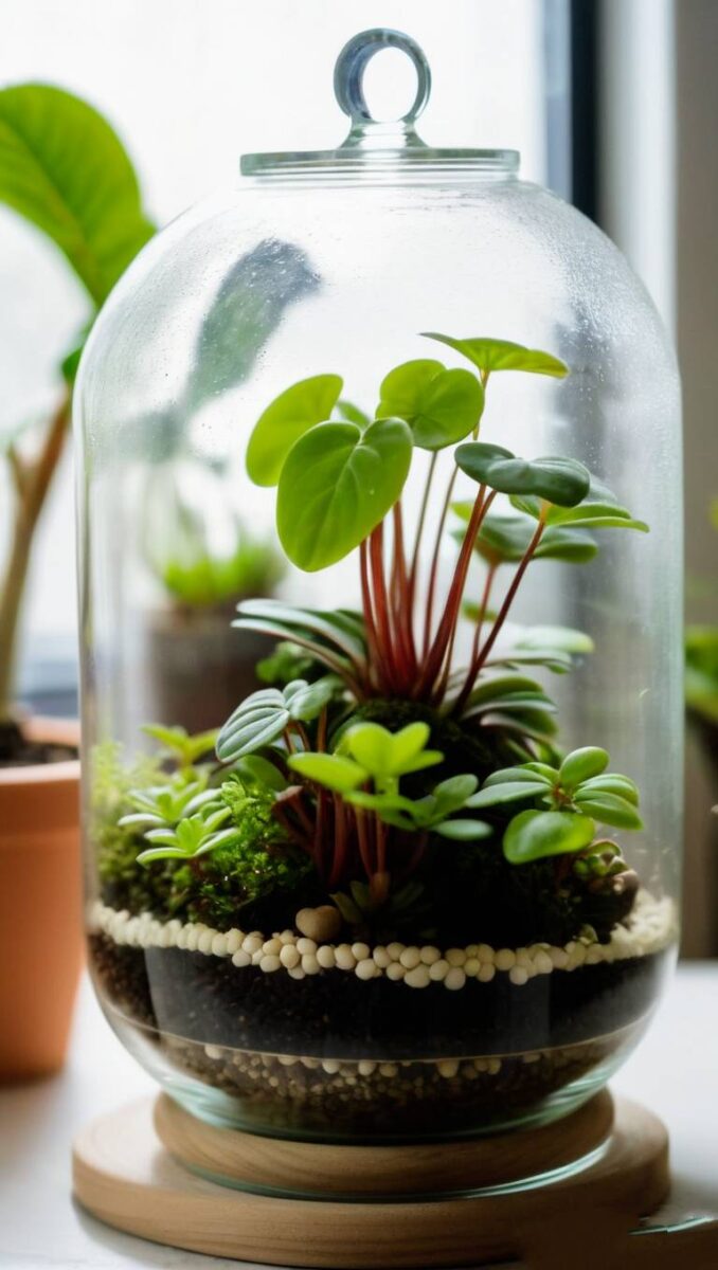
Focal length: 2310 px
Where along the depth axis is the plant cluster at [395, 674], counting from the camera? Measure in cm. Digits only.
63.8
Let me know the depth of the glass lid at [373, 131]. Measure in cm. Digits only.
64.9
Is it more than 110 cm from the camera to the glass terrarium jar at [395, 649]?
No
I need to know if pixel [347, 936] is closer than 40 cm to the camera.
No
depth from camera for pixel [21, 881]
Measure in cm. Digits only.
74.9
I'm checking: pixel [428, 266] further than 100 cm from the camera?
No
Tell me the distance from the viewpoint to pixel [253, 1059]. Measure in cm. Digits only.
60.6
